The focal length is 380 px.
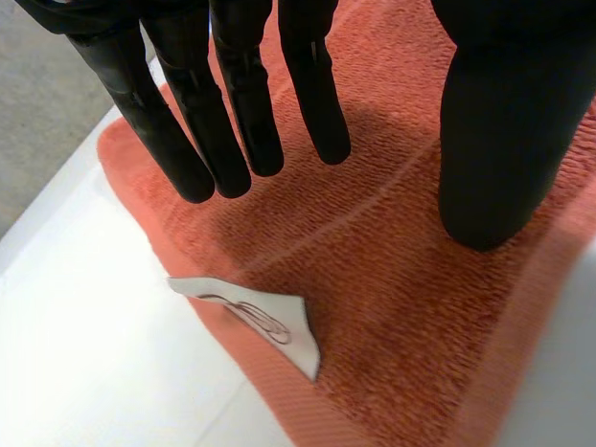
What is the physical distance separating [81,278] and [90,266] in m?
0.01

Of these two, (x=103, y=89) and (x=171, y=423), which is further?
(x=103, y=89)

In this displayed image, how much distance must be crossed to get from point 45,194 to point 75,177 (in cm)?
8.4

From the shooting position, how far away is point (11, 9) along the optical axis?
0.47m

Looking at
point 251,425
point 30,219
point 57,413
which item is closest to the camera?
point 251,425

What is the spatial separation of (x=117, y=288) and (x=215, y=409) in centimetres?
13.7

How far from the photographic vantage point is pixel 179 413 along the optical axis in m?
0.17

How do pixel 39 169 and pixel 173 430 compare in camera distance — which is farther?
pixel 39 169

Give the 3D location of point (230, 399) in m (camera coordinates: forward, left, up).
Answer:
(0.160, 0.029, -0.075)

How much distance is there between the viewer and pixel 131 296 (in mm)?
244

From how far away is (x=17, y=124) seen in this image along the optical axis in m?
0.52

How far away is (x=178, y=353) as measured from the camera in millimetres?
191

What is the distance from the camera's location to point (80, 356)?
0.24 metres

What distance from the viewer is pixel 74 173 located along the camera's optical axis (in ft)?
1.60

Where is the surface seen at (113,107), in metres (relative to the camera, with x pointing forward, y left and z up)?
(0.567, 0.279, 0.175)

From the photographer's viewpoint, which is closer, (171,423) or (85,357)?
(171,423)

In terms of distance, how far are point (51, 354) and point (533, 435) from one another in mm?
290

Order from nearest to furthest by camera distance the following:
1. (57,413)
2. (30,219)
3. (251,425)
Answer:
(251,425) → (57,413) → (30,219)

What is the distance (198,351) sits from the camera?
184 mm

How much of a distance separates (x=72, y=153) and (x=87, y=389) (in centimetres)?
45.2

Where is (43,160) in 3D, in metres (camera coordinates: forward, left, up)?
(0.546, 0.370, 0.092)

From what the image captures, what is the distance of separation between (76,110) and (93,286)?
378 millimetres

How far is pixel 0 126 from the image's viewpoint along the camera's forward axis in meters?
0.51
